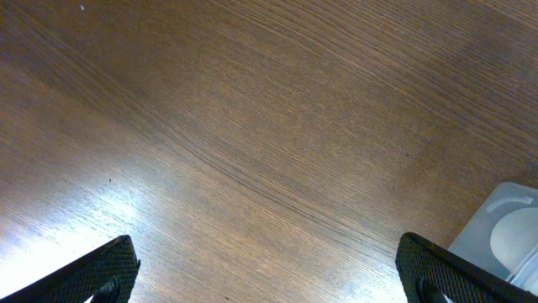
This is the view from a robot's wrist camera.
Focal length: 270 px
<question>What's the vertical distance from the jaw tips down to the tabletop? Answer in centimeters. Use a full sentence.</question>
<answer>The tool tip's height over the tabletop is 21 cm.</answer>
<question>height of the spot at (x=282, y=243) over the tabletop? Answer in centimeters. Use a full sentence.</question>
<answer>Measured up from the tabletop, the spot at (x=282, y=243) is at 0 cm.</answer>
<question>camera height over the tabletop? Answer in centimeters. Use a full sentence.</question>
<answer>The camera is 30 cm above the tabletop.</answer>
